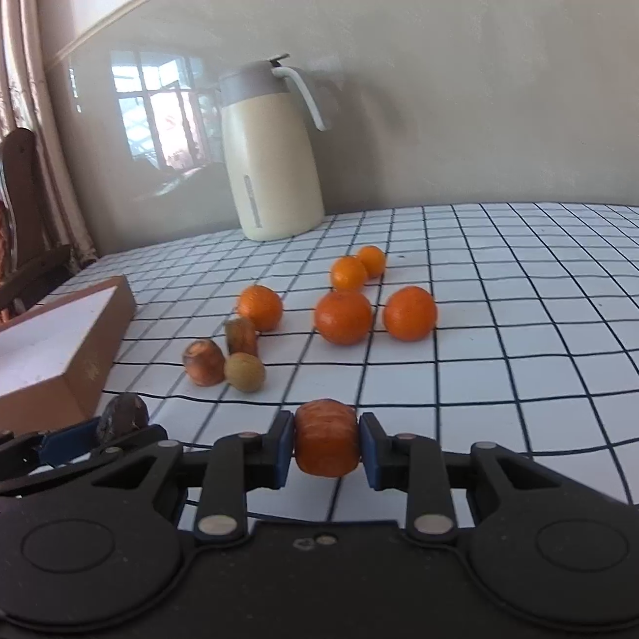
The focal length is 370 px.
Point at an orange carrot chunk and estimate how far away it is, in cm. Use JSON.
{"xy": [327, 445], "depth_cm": 12.2}
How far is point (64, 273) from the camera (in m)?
0.722
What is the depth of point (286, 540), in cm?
5.4
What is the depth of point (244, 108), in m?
0.434
